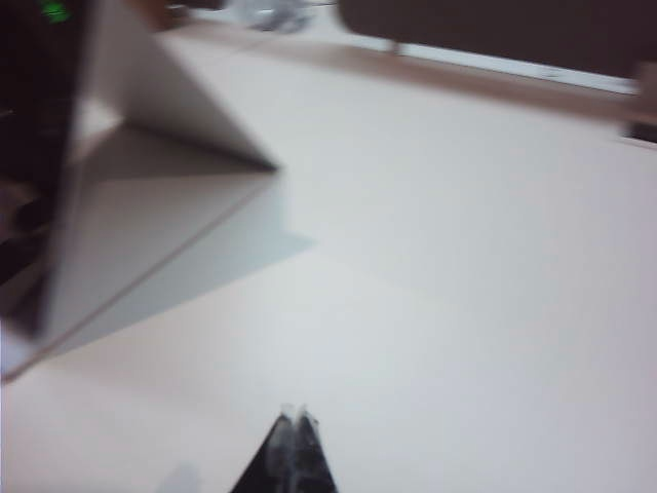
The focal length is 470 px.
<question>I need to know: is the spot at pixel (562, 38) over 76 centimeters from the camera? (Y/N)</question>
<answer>N.</answer>
